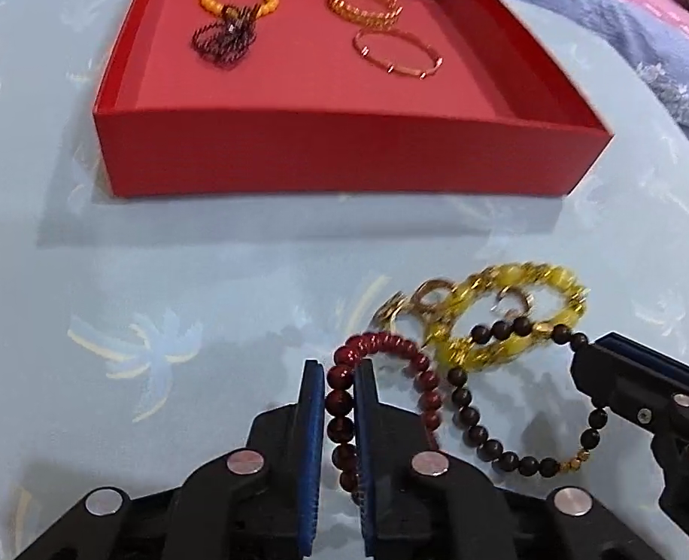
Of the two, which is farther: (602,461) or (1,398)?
(602,461)

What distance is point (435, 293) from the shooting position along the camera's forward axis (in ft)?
0.626

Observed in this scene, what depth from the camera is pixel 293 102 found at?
233mm

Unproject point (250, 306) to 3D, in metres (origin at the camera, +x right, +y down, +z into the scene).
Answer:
(-0.035, 0.010, 0.171)

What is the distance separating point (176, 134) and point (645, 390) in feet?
0.601

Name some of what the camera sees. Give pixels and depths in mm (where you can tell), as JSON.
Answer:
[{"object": "thin gold bangle", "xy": [398, 54]}, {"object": "yellow bead bracelet", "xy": [518, 314]}, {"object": "black bead bracelet", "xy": [488, 427]}, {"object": "table", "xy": [37, 329], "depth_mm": 146}, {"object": "red tray", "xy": [338, 156], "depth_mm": 183}, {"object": "dark red bead bracelet", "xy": [398, 366]}]

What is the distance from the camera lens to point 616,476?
163mm

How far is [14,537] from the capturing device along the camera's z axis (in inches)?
4.21

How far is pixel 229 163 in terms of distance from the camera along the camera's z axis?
175 mm

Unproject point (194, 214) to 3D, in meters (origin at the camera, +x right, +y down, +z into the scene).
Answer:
(-0.063, -0.027, 0.186)

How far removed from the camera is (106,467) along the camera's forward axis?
5.10 inches

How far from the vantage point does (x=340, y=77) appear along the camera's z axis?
0.834 ft

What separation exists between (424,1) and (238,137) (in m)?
0.281

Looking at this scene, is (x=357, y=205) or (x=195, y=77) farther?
(x=195, y=77)

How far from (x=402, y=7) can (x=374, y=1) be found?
25 millimetres

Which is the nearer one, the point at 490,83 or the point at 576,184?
the point at 576,184

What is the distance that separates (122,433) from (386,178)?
148 millimetres

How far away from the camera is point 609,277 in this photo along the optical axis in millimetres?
220
